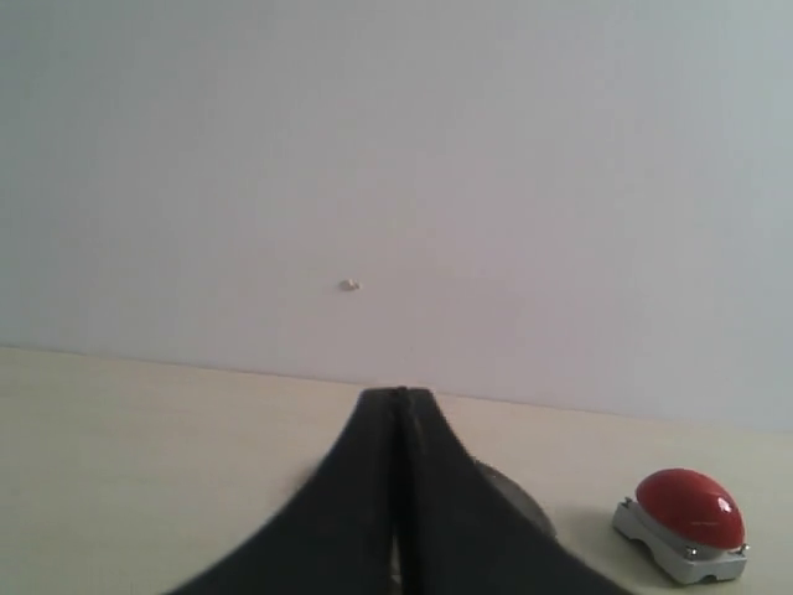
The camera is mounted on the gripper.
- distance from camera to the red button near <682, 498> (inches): 19.8
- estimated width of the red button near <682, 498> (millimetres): 54
